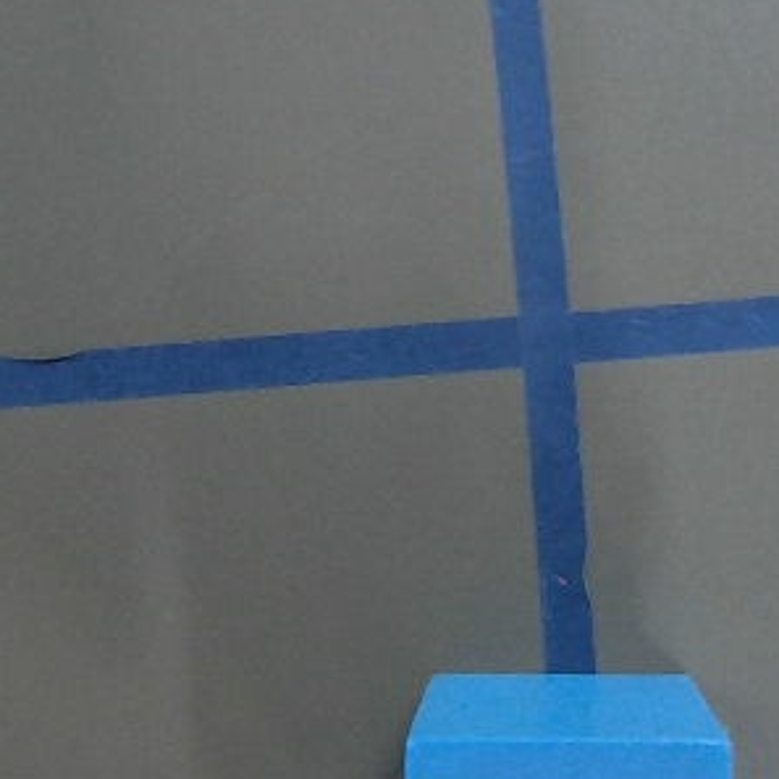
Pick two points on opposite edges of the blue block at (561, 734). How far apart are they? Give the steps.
Real span: about 4.9 cm
Edges: (411, 738), (726, 730)
Span in the image = sqrt((726 - 411)^2 + (738 - 730)^2) = 315 px
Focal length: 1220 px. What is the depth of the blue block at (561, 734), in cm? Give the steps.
Depth = focal length * real span / span in the image = 1220 * 4.9 / 315 = 19.0 cm
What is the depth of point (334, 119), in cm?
24.0
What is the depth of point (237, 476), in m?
0.236
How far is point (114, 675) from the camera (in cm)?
23.4
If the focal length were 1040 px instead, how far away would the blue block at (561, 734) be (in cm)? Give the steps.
Depth = focal length * real span / span in the image = 1040 * 4.9 / 315 = 16.2 cm
